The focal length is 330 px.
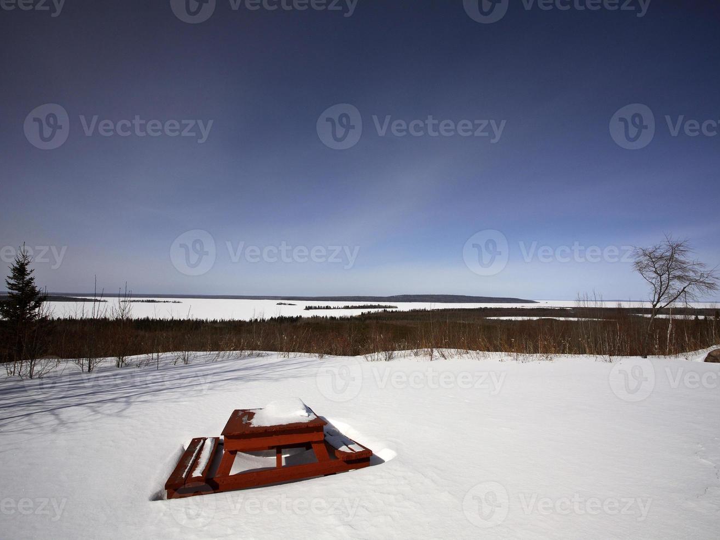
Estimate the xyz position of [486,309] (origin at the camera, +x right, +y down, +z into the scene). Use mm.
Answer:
(20550, 6546, 51193)

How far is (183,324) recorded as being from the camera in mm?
23583

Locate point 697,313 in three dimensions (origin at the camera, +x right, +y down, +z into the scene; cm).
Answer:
(1147, 149, 1040)

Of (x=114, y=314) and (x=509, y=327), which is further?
(x=509, y=327)

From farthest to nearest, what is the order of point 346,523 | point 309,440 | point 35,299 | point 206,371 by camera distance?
point 35,299 → point 206,371 → point 309,440 → point 346,523

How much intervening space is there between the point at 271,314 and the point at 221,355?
114 ft

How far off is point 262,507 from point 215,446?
95 cm

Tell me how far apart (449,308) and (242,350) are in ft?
172

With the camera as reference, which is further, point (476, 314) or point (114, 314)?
point (476, 314)

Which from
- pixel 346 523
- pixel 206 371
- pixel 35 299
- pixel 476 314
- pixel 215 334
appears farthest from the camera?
pixel 476 314

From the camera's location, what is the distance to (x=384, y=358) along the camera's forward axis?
8.21 meters

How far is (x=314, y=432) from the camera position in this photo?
249 centimetres

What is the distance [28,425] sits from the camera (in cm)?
321

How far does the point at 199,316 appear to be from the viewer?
3835cm

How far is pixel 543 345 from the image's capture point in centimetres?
908

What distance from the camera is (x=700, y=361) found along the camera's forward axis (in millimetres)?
6879

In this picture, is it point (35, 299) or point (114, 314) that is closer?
point (114, 314)

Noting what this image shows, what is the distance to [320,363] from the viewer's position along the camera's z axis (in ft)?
23.4

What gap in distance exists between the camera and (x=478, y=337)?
423 inches

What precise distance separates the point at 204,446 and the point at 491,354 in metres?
7.76

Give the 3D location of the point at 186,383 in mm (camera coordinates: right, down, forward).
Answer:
(-2637, 1760, 5160)

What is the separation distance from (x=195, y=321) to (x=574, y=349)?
25060 millimetres

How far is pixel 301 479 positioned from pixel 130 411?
245 centimetres
